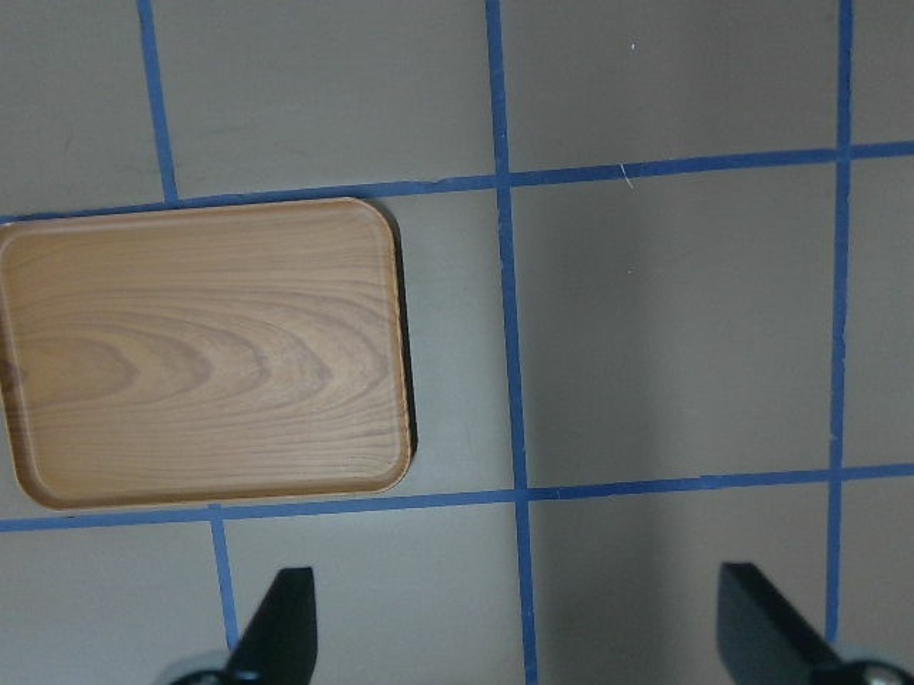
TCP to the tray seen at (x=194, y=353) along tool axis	0.338 metres
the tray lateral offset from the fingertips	0.212 metres left
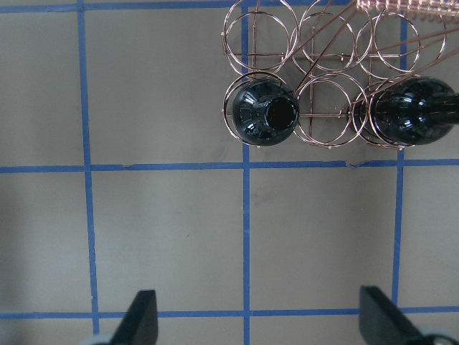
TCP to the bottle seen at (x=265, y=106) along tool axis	0.099 metres
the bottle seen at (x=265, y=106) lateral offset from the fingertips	0.014 metres right
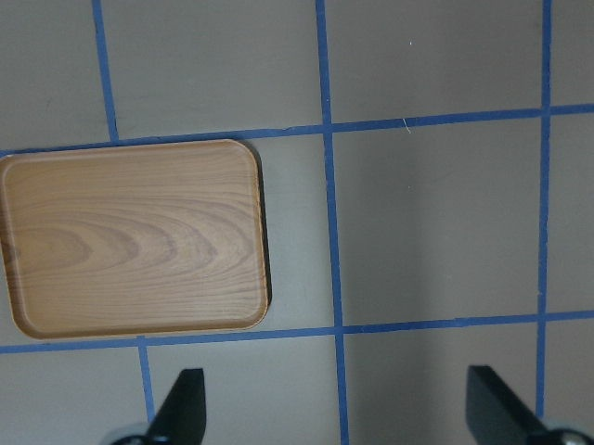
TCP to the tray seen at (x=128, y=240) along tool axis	0.341 metres
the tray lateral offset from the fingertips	0.211 metres left
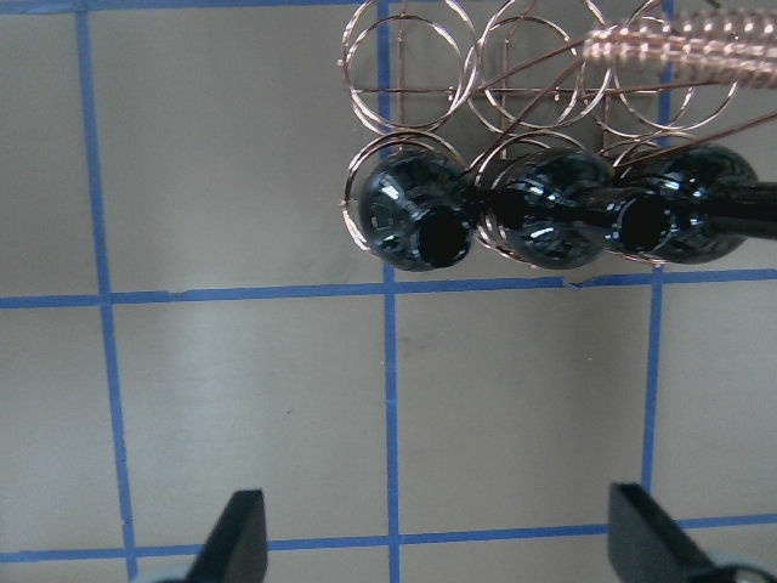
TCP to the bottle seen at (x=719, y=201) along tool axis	0.142 metres
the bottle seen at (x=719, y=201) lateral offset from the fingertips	0.160 metres right
